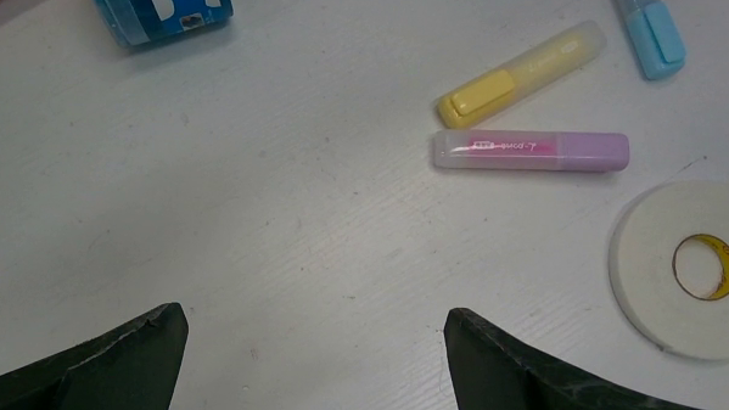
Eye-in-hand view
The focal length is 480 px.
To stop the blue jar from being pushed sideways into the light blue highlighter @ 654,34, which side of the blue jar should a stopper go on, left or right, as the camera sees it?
right
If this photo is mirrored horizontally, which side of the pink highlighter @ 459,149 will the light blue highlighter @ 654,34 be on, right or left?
left
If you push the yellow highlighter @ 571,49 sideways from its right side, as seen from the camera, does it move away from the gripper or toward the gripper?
toward the gripper
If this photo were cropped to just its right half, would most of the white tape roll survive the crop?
yes
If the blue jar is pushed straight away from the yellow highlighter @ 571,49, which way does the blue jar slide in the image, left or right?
left
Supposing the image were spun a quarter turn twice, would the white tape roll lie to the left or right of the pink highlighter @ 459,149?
left
